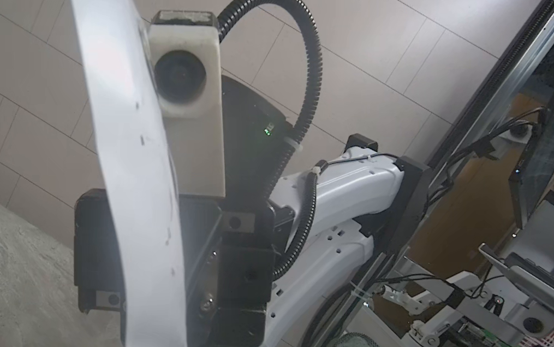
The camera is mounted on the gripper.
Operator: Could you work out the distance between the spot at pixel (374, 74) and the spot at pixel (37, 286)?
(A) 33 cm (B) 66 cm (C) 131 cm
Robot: (B)
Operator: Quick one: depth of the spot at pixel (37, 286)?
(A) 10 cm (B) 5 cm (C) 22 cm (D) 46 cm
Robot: (D)
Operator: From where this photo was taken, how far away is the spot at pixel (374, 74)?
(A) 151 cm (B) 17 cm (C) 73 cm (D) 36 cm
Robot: (C)
